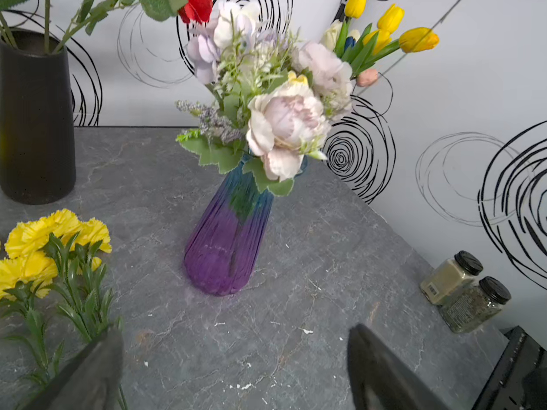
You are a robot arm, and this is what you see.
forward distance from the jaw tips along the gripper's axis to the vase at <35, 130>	28.9 centimetres
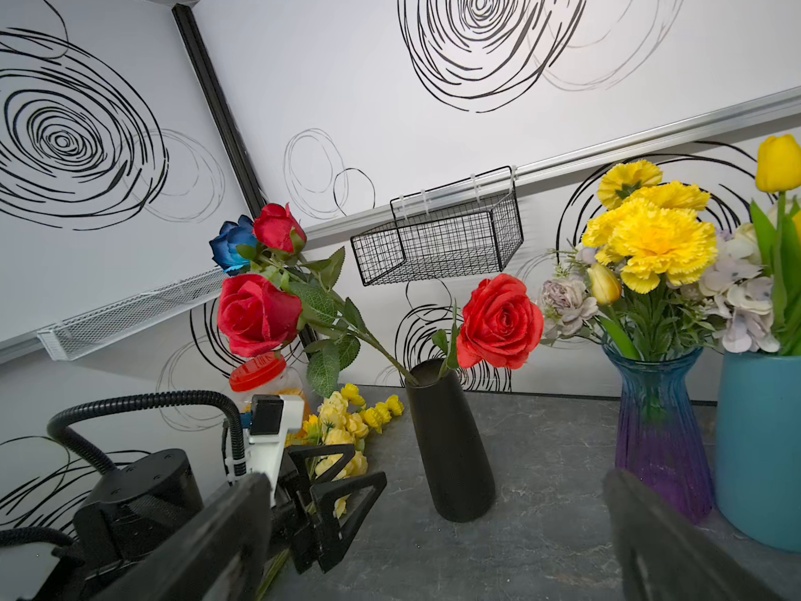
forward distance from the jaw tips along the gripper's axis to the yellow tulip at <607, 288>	27.7 centimetres
